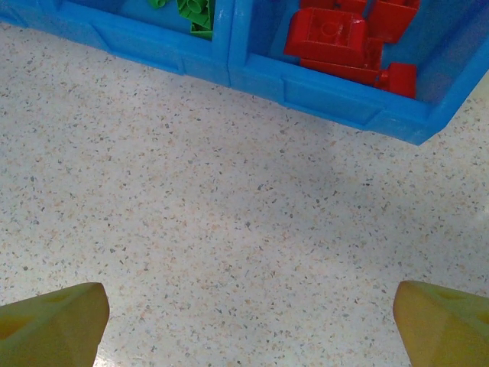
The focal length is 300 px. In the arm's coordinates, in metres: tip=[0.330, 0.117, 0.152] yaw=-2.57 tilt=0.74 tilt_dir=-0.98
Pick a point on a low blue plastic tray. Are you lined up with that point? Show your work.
Low blue plastic tray: pixel (445, 41)
Going straight down, the gripper lands at: (253, 282)
Gap right in the picture ≈ 0.139 m
Gap up in the picture ≈ 0.163 m
Picture right, in the arm's axes = (cos(yaw), sin(yaw)) = (cos(-2.57), sin(-2.57)) = (-0.841, -0.541)
Picture up, in the arm's axes = (-sin(yaw), cos(yaw)) = (0.541, -0.841)
Move = gap right × picture right + gap up × picture up = 0.139 × (-0.841, -0.541) + 0.163 × (0.541, -0.841) = (-0.029, -0.212) m
Target = tip + move = (0.330, 0.117) + (-0.029, -0.212) = (0.301, -0.095) m
Distance to move = √((-0.029)² + (-0.212)²) = 0.214 m
Lined up (within 0.02 m)? 0.214 ≥ 0.02, so no
